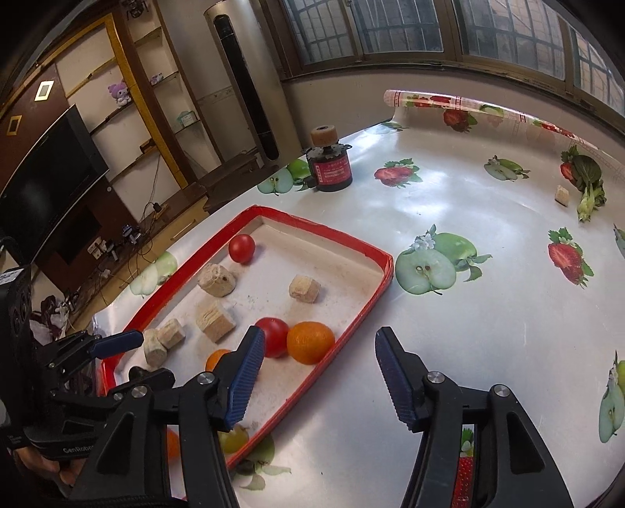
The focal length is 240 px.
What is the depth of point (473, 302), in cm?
17.5
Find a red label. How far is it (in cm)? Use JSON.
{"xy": [335, 172], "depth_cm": 31.0}
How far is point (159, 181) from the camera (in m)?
1.602
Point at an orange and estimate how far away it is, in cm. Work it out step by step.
Location: (309, 339)
Opposite edges: (292, 327), (325, 354)
Size in pixels = sqrt((325 - 292)^2 + (354 - 327)^2) = 43 px
Actual size ≈ 3.1 cm
Depth = focal length * actual size / size in pixels = 240 * 3.1 / 43 = 17.3 cm
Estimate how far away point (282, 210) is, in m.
0.332
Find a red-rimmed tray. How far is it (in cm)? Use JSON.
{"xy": [352, 270], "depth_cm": 22.8}
